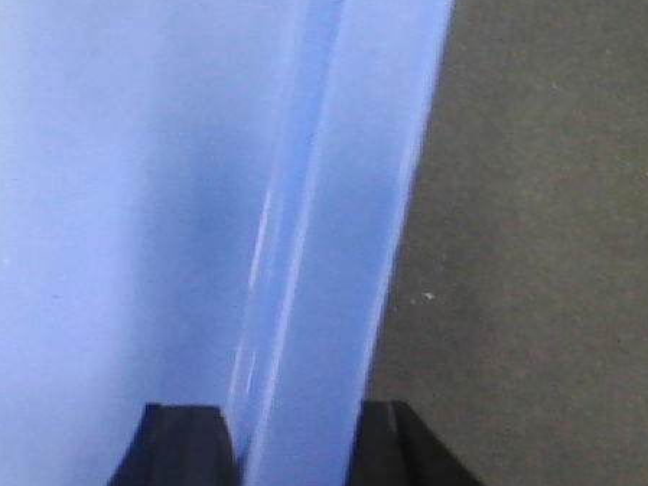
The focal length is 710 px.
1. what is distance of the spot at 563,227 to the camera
288 millimeters
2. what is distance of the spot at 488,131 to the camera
278 millimeters
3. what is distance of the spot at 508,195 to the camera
290 millimeters
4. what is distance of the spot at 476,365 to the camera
277 millimeters
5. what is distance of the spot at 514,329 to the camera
284 millimeters
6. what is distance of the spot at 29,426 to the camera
169 millimeters
